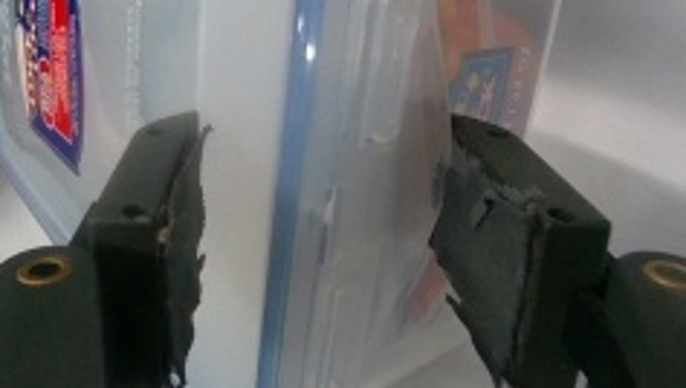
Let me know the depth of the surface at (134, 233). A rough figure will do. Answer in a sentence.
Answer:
Measured from the camera, the surface at (134, 233) is 7 cm away.
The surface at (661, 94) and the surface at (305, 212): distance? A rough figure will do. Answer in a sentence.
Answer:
The vector from the surface at (661, 94) to the surface at (305, 212) has a length of 11 cm.
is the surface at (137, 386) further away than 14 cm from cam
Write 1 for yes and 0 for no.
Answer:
0
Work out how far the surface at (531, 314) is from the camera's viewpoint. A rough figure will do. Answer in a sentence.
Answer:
Measured from the camera, the surface at (531, 314) is 8 cm away.
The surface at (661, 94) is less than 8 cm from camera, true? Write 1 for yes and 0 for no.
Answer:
0
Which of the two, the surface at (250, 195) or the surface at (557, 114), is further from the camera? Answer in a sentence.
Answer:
In this photo, of the surface at (250, 195) and the surface at (557, 114), the more distant one is the surface at (557, 114).
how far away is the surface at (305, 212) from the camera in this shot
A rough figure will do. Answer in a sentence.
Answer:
The surface at (305, 212) is at a depth of 9 cm.
